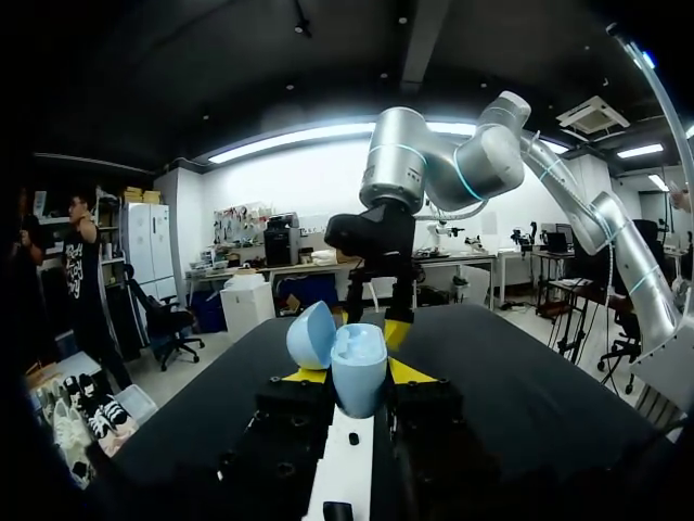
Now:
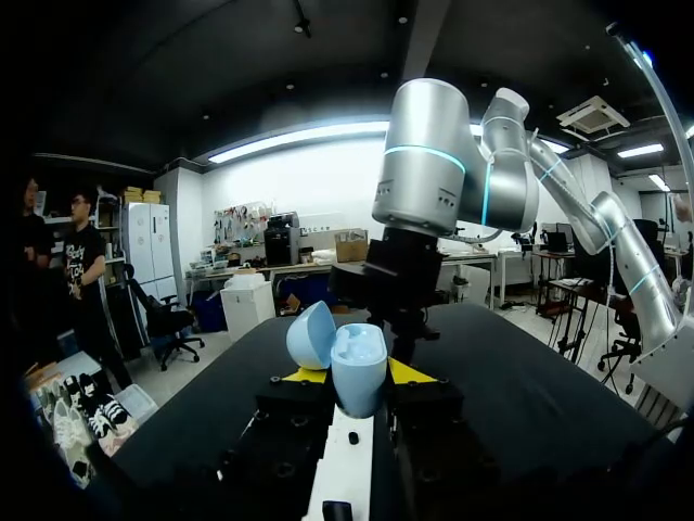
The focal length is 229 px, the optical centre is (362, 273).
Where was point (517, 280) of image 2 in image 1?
[517, 280]
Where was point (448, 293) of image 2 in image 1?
[448, 294]
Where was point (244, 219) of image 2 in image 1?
[244, 220]
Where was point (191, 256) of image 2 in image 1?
[191, 257]
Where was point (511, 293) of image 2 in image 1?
[511, 293]
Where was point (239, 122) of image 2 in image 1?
[239, 122]
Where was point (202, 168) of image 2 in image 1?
[201, 169]
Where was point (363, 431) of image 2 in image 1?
[363, 431]
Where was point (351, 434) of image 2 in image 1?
[351, 435]
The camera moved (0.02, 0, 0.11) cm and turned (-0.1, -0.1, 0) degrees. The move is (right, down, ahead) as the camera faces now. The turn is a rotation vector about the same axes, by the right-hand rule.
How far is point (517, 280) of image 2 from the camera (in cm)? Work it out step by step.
Match in image 1: (517, 280)
Lens distortion: too large to triangulate
Estimated depth ≈ 305.4 cm
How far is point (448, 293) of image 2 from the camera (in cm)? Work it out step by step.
Match in image 1: (448, 294)
Lens distortion: small
With the camera's turn undone = (448, 294) rotated by (0.1, 0.1, 0) degrees = (448, 294)
Disparity in y = 294 − 293 = 1 px, too small to triangulate
Estimated depth ≈ 289.1 cm
